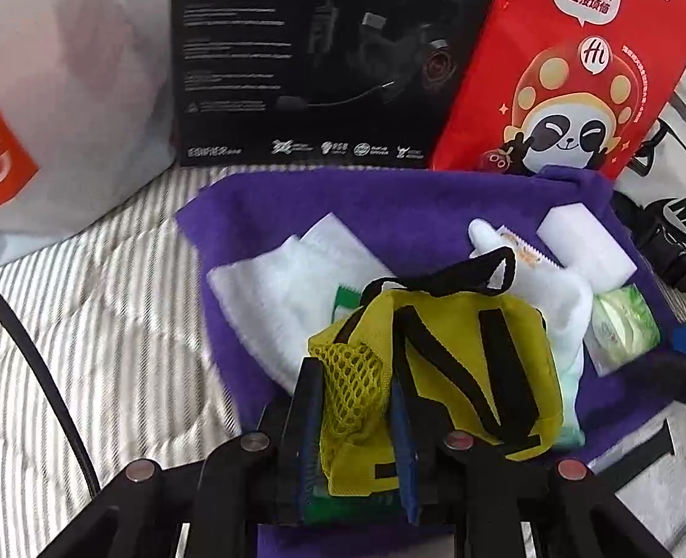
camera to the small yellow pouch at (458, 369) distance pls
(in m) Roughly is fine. 0.12 metres
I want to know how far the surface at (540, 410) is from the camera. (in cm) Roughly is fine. 11 centimetres
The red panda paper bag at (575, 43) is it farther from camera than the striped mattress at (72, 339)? yep
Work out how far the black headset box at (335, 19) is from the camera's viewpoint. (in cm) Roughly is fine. 19 centimetres
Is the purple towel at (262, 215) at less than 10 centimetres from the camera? nope
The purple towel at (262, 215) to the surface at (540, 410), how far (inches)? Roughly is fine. 7 inches
